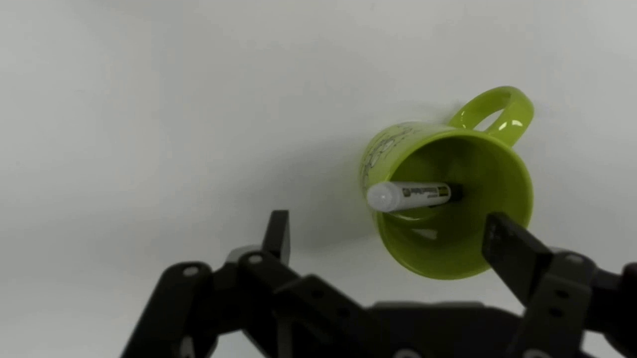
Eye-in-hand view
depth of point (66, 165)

288mm

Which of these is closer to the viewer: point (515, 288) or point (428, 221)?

Point (515, 288)

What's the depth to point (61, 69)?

272mm

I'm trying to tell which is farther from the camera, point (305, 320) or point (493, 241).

Point (493, 241)

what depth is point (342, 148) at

287mm

